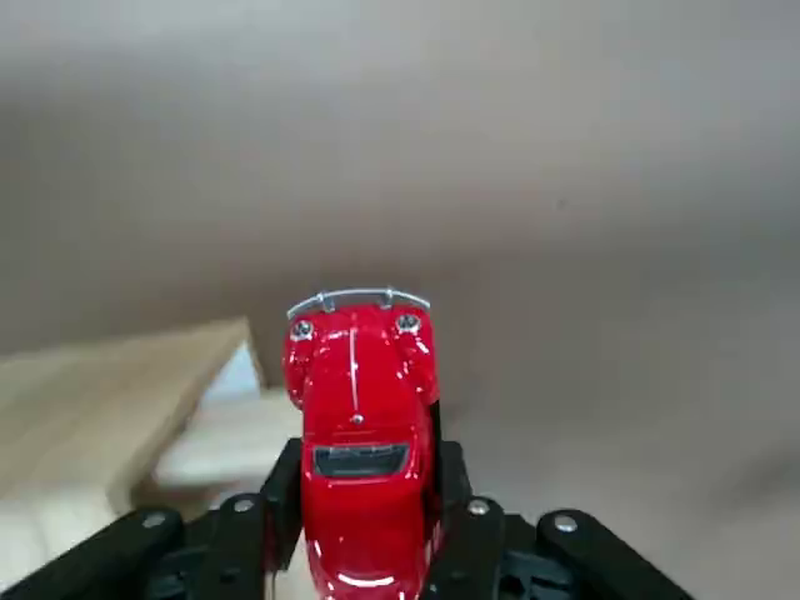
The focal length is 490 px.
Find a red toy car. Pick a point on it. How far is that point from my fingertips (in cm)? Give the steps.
Where the fingertips would meet: at (376, 464), depth ≈ 15.6 cm
Red toy car: at (359, 361), depth ≈ 13.1 cm
Forward = object depth - fingertip depth = 13.1 - 15.6 = -2.5 cm
Right of the fingertips ≈ -0.3 cm
Down from the fingertips ≈ -3.6 cm
Straight-line distance = √(forward² + right² + down²) = √((-2.5)² + (-0.3)² + (-3.6)²) = 4.4 cm
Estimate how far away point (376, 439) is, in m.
0.123
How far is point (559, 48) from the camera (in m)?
0.332
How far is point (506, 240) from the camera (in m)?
0.375
